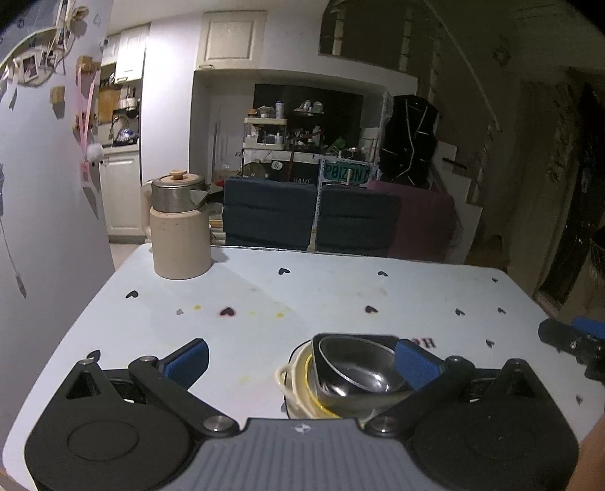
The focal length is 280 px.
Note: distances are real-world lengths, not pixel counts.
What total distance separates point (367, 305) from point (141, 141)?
7.302ft

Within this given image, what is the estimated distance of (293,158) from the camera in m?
2.079

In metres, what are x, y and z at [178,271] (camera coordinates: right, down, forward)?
(-0.292, -0.007, 0.610)

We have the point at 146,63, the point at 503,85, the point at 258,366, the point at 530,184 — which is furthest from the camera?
the point at 530,184

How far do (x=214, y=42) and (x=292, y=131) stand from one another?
1.009 meters

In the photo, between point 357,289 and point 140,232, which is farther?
point 140,232

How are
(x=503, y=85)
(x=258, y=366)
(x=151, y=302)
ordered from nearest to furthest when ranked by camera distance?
(x=258, y=366)
(x=151, y=302)
(x=503, y=85)

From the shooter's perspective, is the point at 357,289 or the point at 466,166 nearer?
the point at 357,289

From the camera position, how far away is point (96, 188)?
930 mm

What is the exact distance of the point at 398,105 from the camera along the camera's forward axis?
1.748 m

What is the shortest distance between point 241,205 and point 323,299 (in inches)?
26.61

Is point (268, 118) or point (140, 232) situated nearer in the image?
point (268, 118)

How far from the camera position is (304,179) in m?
2.151

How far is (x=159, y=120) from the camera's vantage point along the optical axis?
175.9 cm

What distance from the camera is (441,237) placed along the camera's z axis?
2188 millimetres

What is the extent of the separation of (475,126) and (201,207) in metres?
2.409

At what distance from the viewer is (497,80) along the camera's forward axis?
1.691 metres

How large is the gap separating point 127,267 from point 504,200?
3226 millimetres

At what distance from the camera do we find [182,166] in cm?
196.5

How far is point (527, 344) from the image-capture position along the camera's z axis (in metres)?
0.541

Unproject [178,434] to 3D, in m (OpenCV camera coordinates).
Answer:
(-0.028, 0.036, 0.051)

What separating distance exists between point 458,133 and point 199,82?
7.119 ft

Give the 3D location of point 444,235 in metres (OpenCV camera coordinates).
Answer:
(1.228, -0.344, 2.197)
